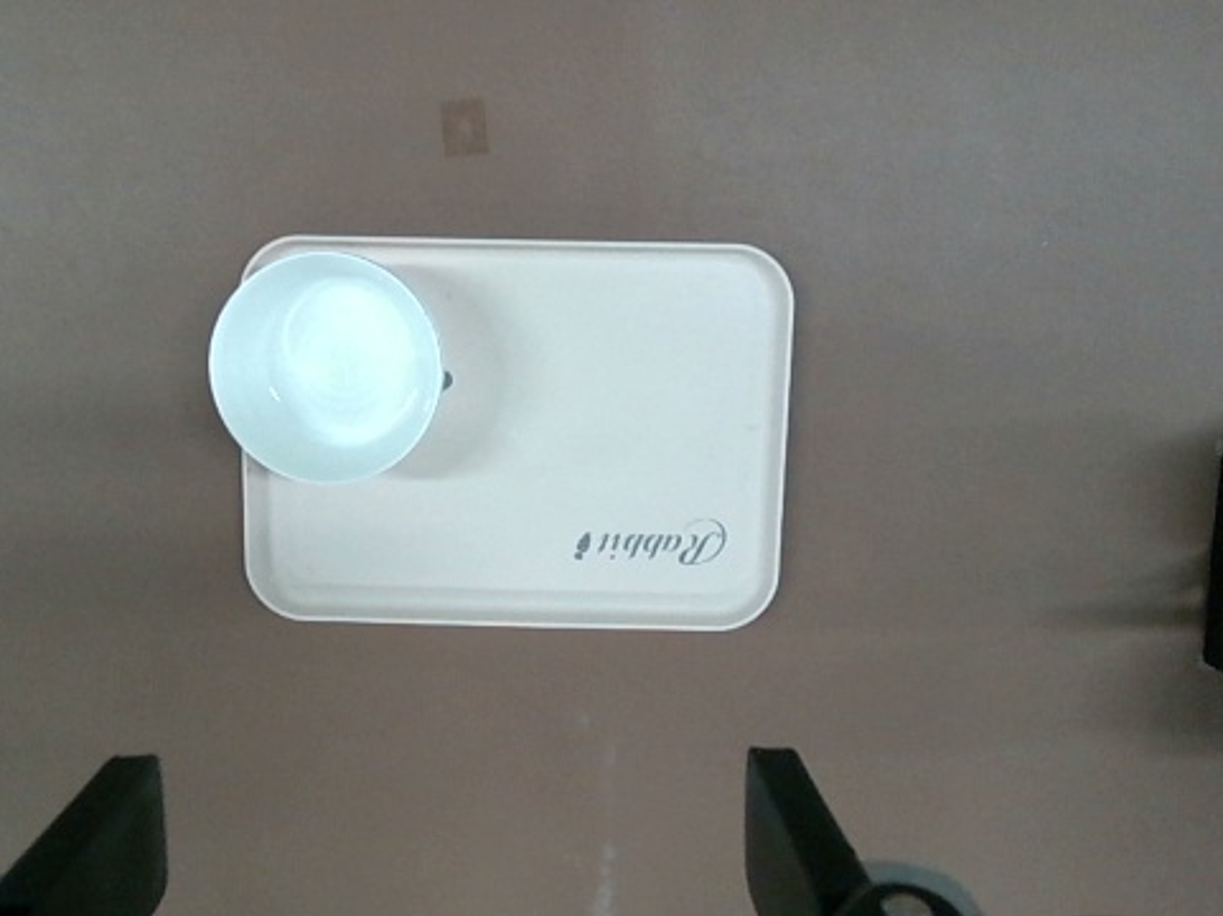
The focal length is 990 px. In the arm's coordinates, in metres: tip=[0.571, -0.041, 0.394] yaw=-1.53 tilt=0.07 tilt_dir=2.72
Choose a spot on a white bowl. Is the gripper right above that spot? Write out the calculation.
White bowl: at (324, 349)
Going straight down, the gripper lands at: (525, 403)
Offset right in the image ~ -0.109 m
Offset up in the image ~ 0.034 m
Image right, in the arm's axes = (cos(yaw), sin(yaw)) = (cos(-1.53), sin(-1.53)) = (0.041, -0.999)
Image up, in the arm's axes = (-sin(yaw), cos(yaw)) = (0.999, 0.041)
Move = offset right * image right + offset up * image up = -0.109 * (0.041, -0.999) + 0.034 * (0.999, 0.041) = (0.029, 0.110) m
Target = tip + move = (0.571, -0.041) + (0.029, 0.110) = (0.600, 0.069) m
Length of the move = sqrt(0.029**2 + 0.110**2) = 0.114 m
Lined up (within 0.02 m)? 0.114 >= 0.02, so no
